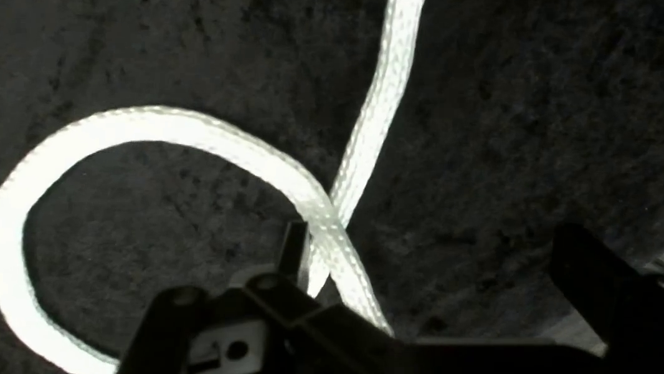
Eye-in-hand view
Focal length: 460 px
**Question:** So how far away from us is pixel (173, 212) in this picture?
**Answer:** About 8 inches.

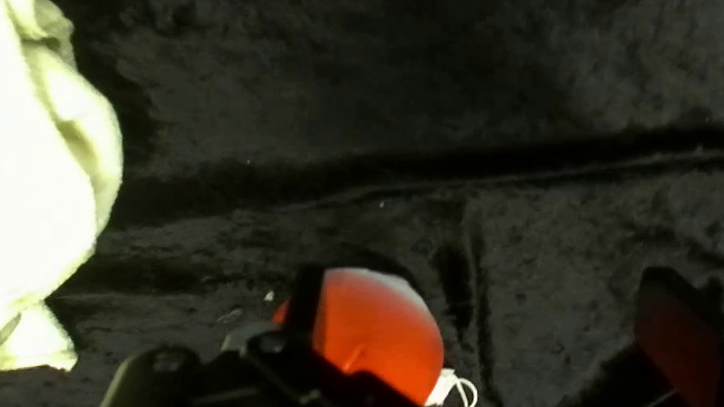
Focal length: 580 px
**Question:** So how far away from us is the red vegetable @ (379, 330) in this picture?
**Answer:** About 9 inches.

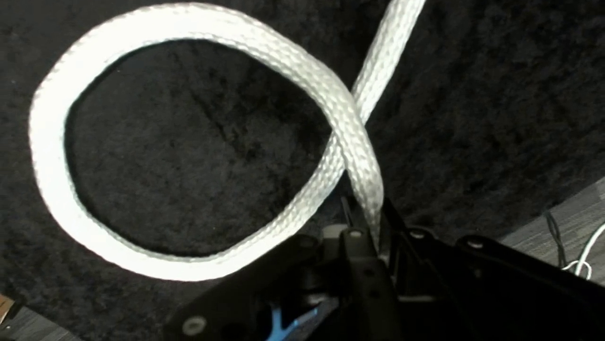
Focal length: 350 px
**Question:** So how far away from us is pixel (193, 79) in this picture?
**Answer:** About 6 inches.

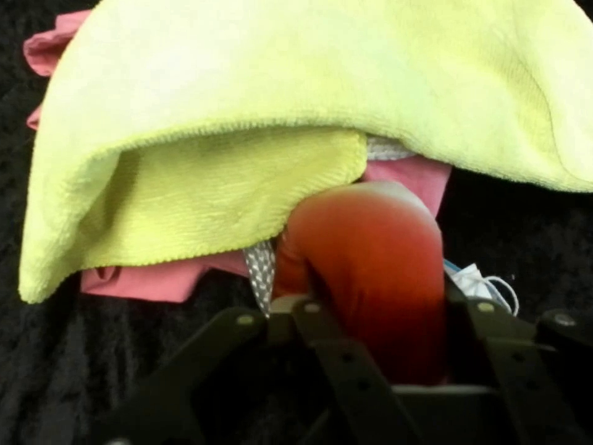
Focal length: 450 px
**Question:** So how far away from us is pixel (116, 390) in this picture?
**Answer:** About 4 inches.

